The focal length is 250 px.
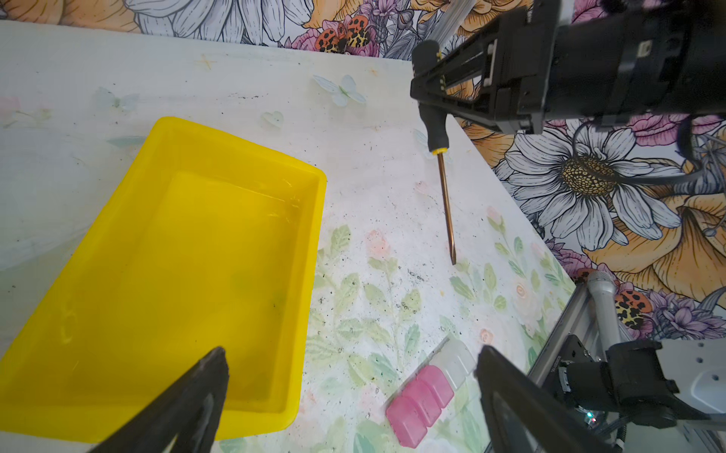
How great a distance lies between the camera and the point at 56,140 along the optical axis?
10.47 inches

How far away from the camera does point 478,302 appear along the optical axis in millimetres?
414

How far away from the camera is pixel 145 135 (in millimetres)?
307

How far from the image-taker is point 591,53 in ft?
0.509

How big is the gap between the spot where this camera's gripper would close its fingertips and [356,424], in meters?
0.227

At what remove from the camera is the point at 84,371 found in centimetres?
19.8

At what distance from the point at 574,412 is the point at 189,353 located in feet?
1.817

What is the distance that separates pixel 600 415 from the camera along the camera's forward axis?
0.415 m

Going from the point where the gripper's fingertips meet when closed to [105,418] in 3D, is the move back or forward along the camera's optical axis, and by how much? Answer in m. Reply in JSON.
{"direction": "forward", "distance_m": 0.054}

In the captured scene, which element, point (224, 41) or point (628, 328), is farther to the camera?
point (628, 328)

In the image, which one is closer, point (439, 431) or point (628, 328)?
point (439, 431)

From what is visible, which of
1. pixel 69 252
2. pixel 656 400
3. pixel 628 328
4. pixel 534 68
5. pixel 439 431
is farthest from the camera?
pixel 628 328

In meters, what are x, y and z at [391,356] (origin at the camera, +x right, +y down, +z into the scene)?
(0.044, 0.157, 0.314)

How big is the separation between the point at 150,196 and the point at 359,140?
1.042ft

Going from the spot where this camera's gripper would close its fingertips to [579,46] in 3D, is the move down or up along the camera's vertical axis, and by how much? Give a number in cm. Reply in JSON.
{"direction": "up", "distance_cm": 15.2}

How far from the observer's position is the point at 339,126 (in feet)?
1.499

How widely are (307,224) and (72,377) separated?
0.212 metres

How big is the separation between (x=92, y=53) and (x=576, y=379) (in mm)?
823

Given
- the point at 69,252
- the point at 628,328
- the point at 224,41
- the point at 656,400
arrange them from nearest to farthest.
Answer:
the point at 69,252
the point at 656,400
the point at 224,41
the point at 628,328

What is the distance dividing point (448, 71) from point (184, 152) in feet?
0.916

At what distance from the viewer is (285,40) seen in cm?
51.1

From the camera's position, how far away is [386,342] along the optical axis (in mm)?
318

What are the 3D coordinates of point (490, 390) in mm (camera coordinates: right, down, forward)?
(47, 56, 89)

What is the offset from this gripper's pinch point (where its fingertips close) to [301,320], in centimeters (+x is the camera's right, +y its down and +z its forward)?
(-4.7, 3.0, 12.1)

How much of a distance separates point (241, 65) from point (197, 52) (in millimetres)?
63

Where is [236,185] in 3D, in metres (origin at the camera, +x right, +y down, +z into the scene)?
(-0.151, -0.041, 0.319)
